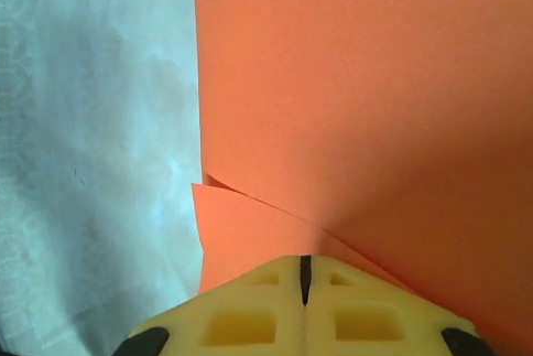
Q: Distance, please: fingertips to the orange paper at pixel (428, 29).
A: 6 cm
